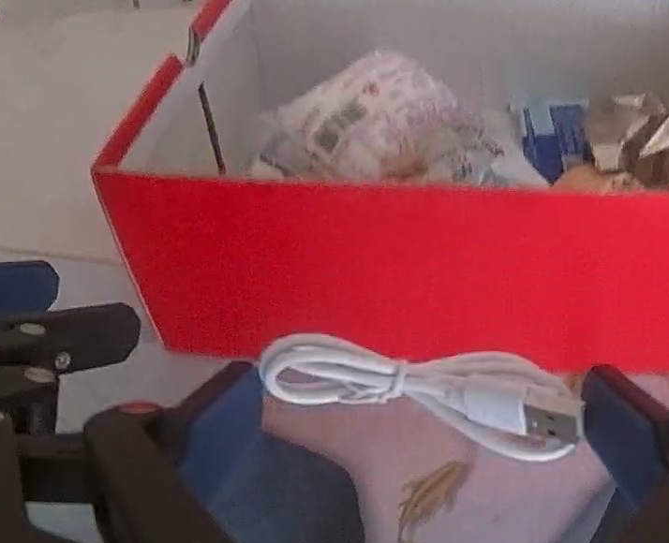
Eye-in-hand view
Prompt: Could you figure out which of the surface at (360, 139) and the surface at (325, 22) is farther away? Answer in a sentence.
Response: Between the surface at (325, 22) and the surface at (360, 139), the one that lies farther from the camera is the surface at (325, 22).

Prompt: How far off is the surface at (48, 403) from whoever took this picture? (Unit: centimetres) Answer in a sentence.
Response: From the lens, the surface at (48, 403) is about 13.7 cm away.

Prompt: The surface at (48, 403) from the surface at (445, 240), distance? (Unit: centimetres) Answer in a sentence.
Response: In the real scene, the surface at (48, 403) and the surface at (445, 240) are separated by 14.6 cm, point to point.

Prompt: Distance of the surface at (553, 227) from the lens? (Unit: centimetres) Answer in a sentence.
Response: The z-distance from the camera to the surface at (553, 227) is 22.4 cm.

Prompt: The surface at (445, 240) is how far from the camera? (Unit: centimetres) Answer in a sentence.
Response: From where the picture was taken, the surface at (445, 240) is about 23.7 cm away.

Prompt: Given the surface at (170, 508) and the surface at (210, 142), return the one closer to the camera. Answer in a sentence.
Response: Depth-wise, of the surface at (170, 508) and the surface at (210, 142), the nearer is the surface at (170, 508).

Prompt: What's the 3D distance the surface at (553, 227) to the surface at (325, 22)? (Unit: centimetres) Answer in a sentence.
Response: Measured point to point, the surface at (553, 227) and the surface at (325, 22) are 24.0 cm apart.

